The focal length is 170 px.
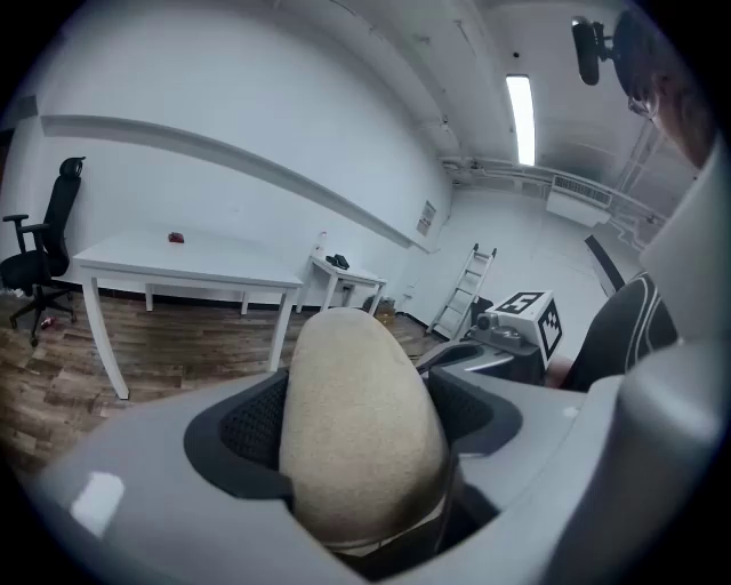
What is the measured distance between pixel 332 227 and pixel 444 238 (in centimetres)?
220.0

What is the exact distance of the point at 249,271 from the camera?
0.698 meters

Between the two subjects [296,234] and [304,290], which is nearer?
[296,234]

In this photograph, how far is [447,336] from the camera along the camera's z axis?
2.766 m

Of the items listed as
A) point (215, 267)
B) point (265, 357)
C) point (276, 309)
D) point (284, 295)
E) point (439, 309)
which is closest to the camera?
point (215, 267)

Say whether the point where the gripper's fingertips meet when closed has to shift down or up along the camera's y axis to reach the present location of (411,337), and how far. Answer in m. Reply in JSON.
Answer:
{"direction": "down", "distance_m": 0.644}

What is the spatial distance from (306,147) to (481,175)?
2.670 m

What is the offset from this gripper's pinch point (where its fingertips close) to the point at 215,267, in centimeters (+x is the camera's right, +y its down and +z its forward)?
(-62.9, -15.6, 46.5)

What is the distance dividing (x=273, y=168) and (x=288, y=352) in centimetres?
162.0

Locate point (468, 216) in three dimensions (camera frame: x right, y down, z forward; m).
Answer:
(1.866, -1.384, 2.707)

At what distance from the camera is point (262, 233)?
54.89 inches

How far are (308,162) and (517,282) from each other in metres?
3.126

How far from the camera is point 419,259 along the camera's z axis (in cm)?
308.1

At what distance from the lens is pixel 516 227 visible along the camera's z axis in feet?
7.114

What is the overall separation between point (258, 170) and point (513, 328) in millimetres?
1808

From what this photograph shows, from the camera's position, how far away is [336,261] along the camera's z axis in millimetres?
1705

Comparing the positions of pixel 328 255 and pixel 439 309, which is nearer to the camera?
pixel 328 255

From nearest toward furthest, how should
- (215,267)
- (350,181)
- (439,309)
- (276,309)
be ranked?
(215,267) < (350,181) < (276,309) < (439,309)

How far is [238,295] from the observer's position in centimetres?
153.2

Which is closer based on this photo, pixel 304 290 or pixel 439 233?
pixel 304 290

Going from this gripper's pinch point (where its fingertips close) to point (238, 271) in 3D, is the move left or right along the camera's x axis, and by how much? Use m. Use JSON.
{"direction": "left", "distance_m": 0.561}

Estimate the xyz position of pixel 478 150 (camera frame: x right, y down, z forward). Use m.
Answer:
(1.591, -2.027, 1.769)

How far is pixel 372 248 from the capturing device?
232.7 centimetres

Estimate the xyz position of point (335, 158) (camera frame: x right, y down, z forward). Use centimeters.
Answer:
(-29.0, -127.5, 137.6)

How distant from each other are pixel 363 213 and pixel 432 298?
1967 mm

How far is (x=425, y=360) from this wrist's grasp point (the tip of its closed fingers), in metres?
0.073

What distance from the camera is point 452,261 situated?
9.398 feet
